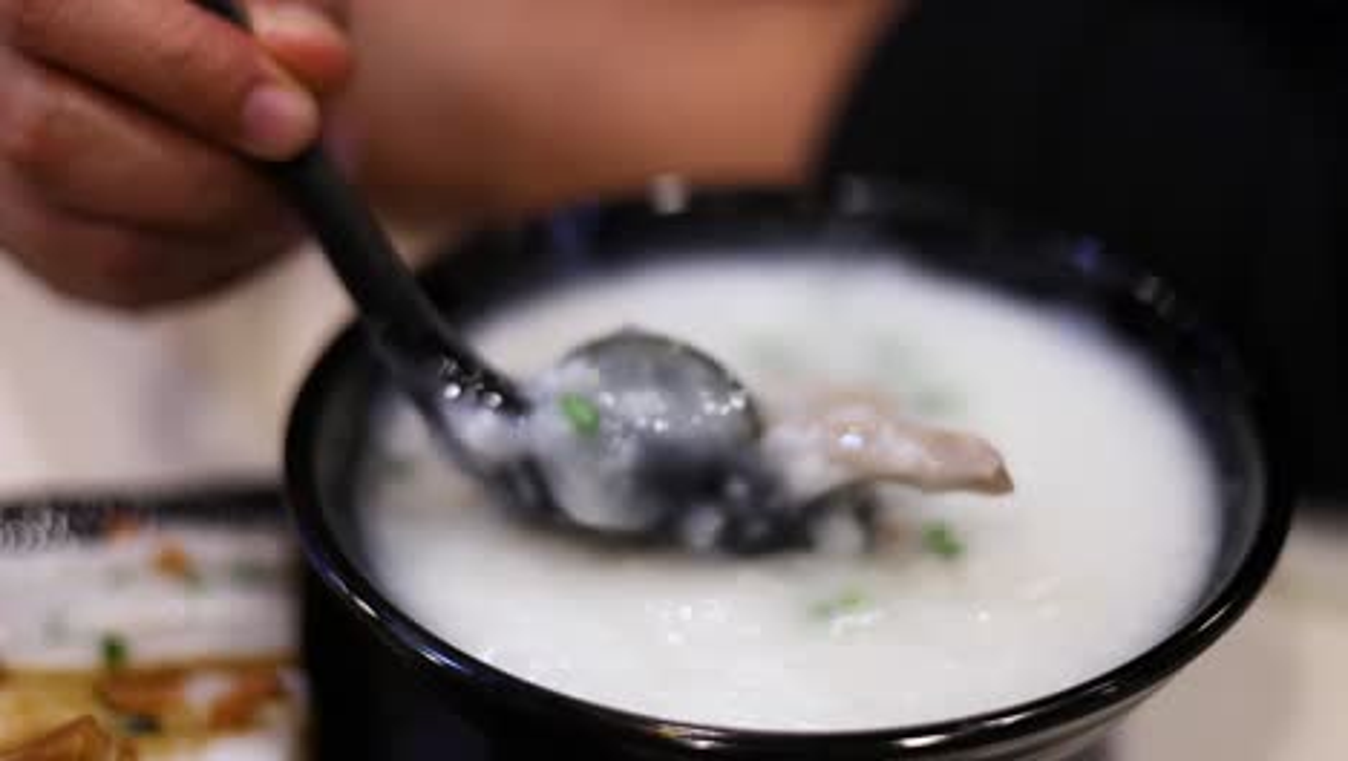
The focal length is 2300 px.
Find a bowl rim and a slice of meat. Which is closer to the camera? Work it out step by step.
Bowl rim: pixel (805, 742), depth: about 32.4 cm
Slice of meat: pixel (879, 448), depth: about 37.3 cm
Compare the depths: 32.4 < 37.3
Answer: bowl rim
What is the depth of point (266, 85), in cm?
39.9
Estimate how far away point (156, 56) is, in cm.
39.7
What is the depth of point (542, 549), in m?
0.393
